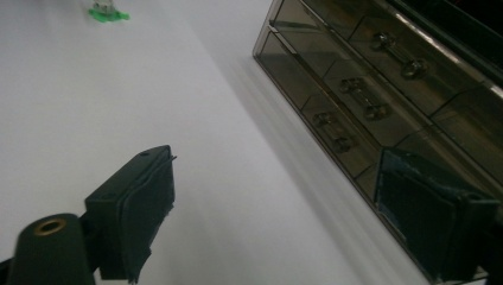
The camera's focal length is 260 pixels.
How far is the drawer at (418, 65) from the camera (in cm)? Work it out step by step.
True size ~ 6.7 cm
Edge pixels: (366, 16), (452, 96)
Apparent size = sqrt((452 - 366)**2 + (96 - 16)**2) = 117 px
Distance = focal length * true size / apparent size = 260 * 6.7 / 117 = 14.9 cm
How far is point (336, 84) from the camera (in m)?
0.185
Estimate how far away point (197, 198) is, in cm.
14.4
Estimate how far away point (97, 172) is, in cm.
13.4
